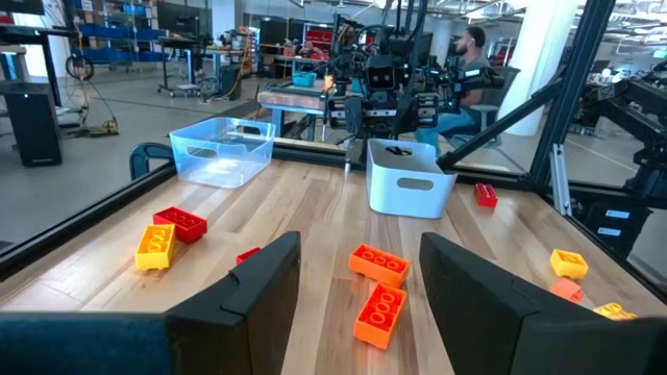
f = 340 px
Tell me whether the orange block seen at (380,311) needs to go down or up in the image to reach the red block seen at (191,224).
up
Toward which side of the frame must the red block seen at (191,224) be moved to get to the orange block seen at (380,311)? Say left or right.
right
Say the robot moves its gripper 9 centimetres forward in the direction it's pointing. Would the fingertips end up past where they'd be level with the orange block seen at (380,311)? Write 1 for yes and 0 for no.
0
